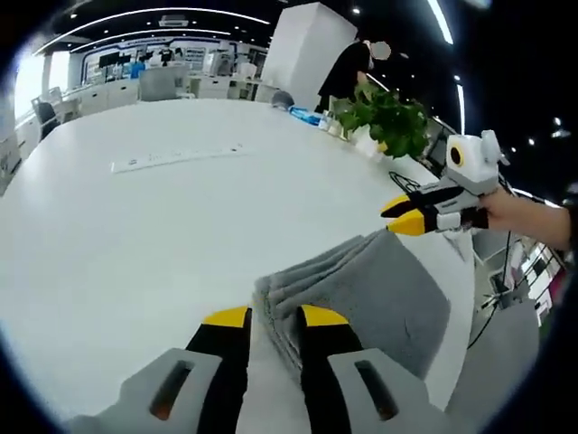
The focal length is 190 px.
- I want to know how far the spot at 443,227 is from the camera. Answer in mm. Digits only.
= 167
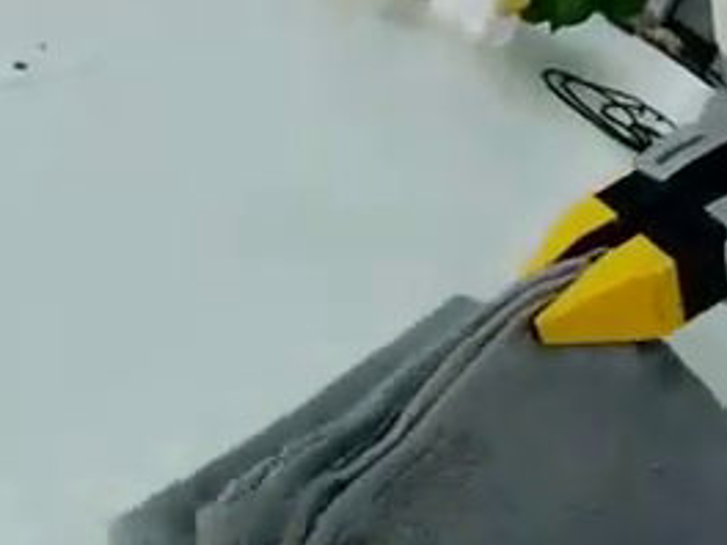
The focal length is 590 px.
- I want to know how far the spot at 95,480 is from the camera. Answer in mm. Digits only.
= 146
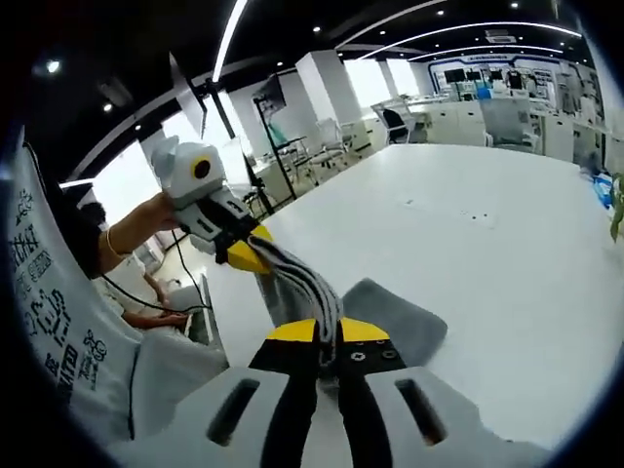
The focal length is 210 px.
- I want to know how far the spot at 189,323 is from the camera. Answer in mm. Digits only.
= 954
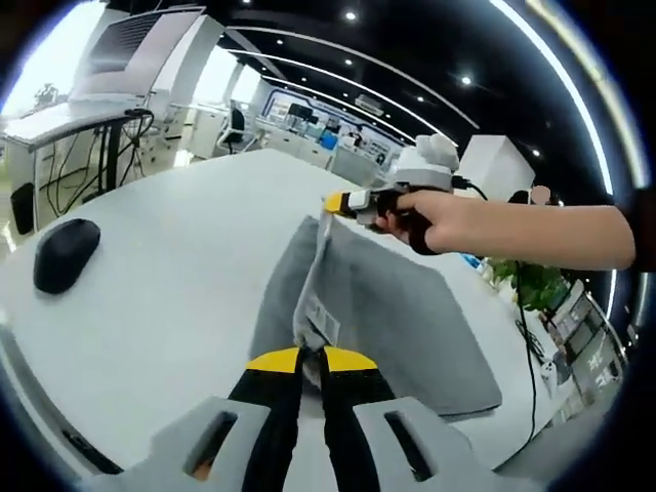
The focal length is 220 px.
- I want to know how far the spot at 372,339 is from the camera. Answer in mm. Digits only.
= 220
